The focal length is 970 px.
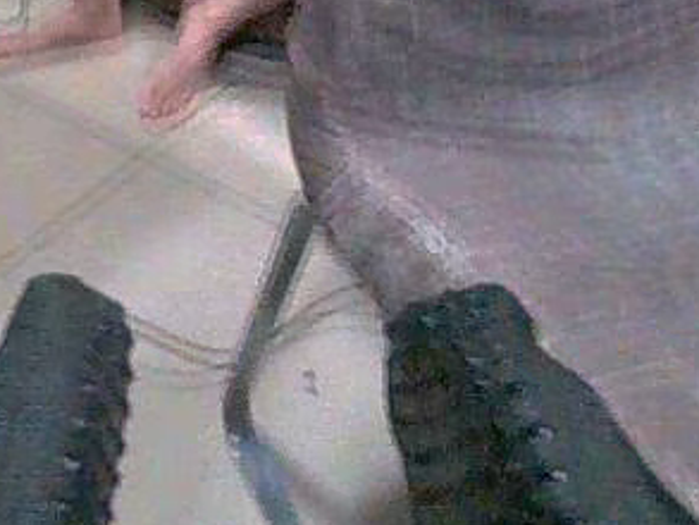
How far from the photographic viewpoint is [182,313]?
106.3 centimetres

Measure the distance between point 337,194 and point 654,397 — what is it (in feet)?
0.75

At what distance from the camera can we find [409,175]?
2.064 feet

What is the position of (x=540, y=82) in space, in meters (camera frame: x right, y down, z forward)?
(0.132, -0.128, 0.714)

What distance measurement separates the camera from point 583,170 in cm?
66.0

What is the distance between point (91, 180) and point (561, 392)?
3.830 ft

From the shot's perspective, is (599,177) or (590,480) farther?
(599,177)

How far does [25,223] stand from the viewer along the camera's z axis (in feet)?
3.70

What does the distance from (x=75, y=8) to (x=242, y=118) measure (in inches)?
12.06

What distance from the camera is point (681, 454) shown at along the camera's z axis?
49.2cm

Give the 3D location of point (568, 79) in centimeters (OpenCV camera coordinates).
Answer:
(15.3, -13.1, 72.4)

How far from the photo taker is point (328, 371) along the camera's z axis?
1.04m

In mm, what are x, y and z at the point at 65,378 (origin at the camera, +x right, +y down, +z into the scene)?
(-24, 10, 81)

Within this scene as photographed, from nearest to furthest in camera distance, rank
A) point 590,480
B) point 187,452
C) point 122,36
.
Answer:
point 590,480 → point 187,452 → point 122,36

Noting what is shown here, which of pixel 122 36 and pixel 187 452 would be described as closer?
pixel 187 452

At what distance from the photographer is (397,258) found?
1.960 feet

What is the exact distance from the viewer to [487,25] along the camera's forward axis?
2.214 feet

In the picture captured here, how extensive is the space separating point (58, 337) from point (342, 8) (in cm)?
55.6

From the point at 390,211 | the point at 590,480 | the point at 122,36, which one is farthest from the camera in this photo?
the point at 122,36

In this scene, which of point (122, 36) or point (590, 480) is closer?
point (590, 480)

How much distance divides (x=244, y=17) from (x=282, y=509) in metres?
0.70

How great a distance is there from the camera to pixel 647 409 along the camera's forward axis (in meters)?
0.51

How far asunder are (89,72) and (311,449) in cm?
68.5
